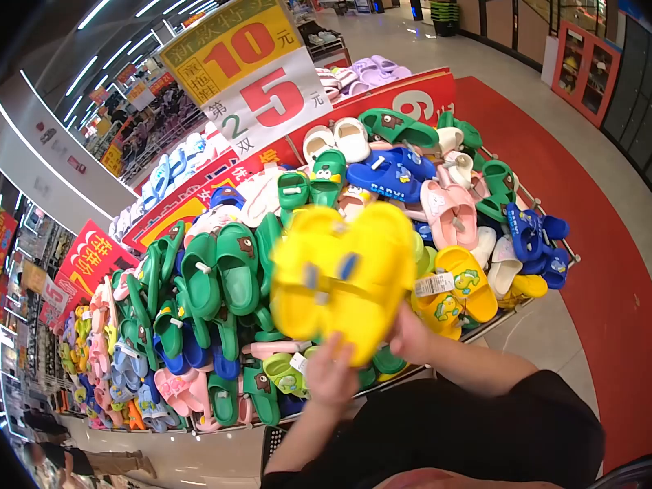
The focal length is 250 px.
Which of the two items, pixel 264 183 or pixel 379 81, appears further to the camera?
pixel 379 81

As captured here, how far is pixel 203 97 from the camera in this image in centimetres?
48.8

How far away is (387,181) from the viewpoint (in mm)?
594

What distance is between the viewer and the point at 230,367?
0.606 m

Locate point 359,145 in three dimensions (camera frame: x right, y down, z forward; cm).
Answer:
(9.2, -28.2, 66.3)

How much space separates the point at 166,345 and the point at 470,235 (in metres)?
0.868

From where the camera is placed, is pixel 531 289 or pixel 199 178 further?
pixel 199 178

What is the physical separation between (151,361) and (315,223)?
72.2cm

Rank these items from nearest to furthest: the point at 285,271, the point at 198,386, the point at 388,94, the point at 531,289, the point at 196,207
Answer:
the point at 285,271 → the point at 531,289 → the point at 198,386 → the point at 388,94 → the point at 196,207

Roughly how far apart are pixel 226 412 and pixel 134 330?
41.6 centimetres

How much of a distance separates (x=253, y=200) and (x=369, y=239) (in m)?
0.488

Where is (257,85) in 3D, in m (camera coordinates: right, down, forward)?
(-0.181, -0.401, 0.522)

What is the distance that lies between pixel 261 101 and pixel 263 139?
0.373 ft

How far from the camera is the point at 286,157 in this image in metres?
0.830

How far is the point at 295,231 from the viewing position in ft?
1.348

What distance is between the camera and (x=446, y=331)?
54.6cm

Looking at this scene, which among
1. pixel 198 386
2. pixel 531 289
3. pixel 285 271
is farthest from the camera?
pixel 198 386

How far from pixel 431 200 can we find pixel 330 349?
42.0 centimetres

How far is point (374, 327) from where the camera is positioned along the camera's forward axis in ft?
1.026

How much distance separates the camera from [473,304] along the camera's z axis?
50.4 centimetres

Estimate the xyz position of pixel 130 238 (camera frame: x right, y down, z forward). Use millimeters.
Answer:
(-837, -32, 821)

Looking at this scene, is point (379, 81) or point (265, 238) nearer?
point (265, 238)

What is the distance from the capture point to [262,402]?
1.935 feet
